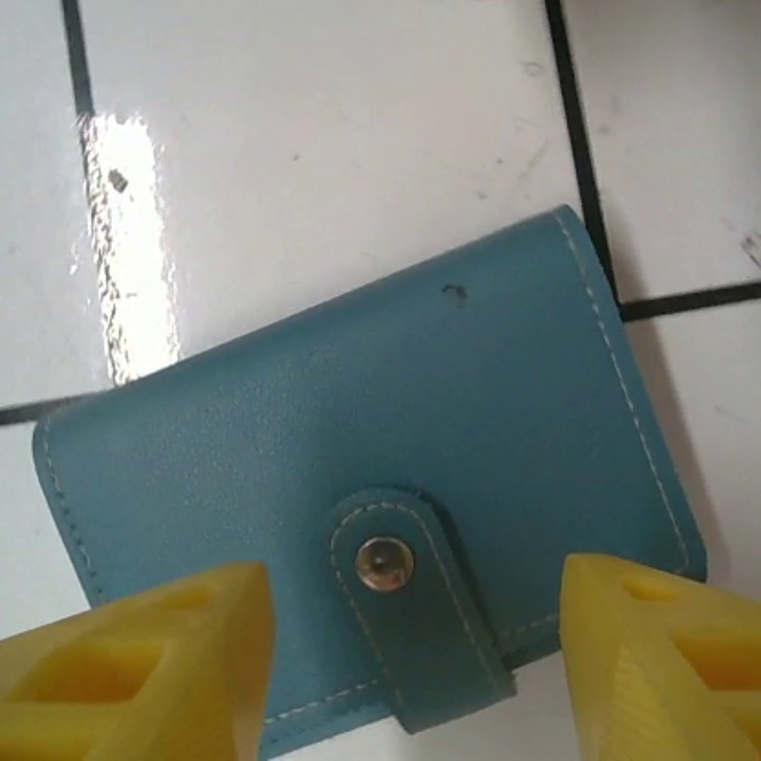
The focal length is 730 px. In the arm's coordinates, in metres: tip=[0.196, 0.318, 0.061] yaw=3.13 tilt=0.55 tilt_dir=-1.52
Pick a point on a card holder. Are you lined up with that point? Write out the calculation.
Card holder: pixel (363, 432)
Going straight down, the gripper lands at: (419, 549)
Offset right in the picture ≈ -0.009 m
Offset up in the picture ≈ 0.020 m
Picture right, in the arm's axes = (cos(yaw), sin(yaw)) = (cos(3.13), sin(3.13)) = (-1.000, 0.012)
Picture up, in the arm's axes = (-sin(yaw), cos(yaw)) = (-0.012, -1.000)
Move = offset right × picture right + offset up × picture up = -0.009 × (-1.000, 0.012) + 0.020 × (-0.012, -1.000) = (0.009, -0.020) m
New position = tip + move = (0.196, 0.318) + (0.009, -0.020) = (0.205, 0.298) m
Distance to move = √(0.009² + (-0.020)²) = 0.022 m
Lined up (within 0.02 m)? 0.022 ≥ 0.02, so no
